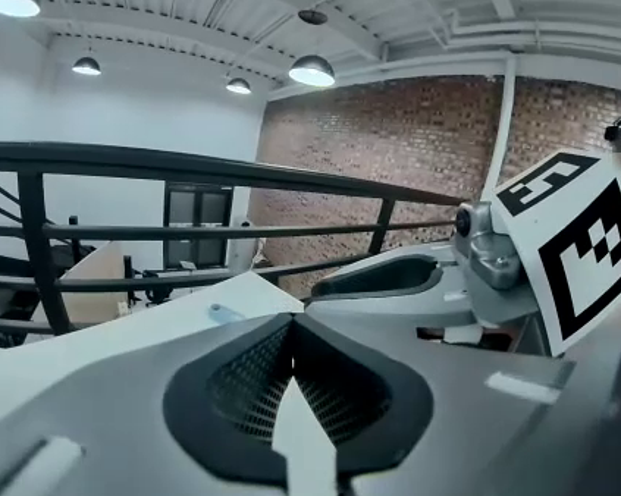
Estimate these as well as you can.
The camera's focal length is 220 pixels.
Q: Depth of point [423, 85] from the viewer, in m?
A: 2.24m
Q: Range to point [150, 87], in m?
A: 3.44m
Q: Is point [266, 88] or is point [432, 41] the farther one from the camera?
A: point [266, 88]
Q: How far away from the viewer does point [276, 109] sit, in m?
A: 5.00m
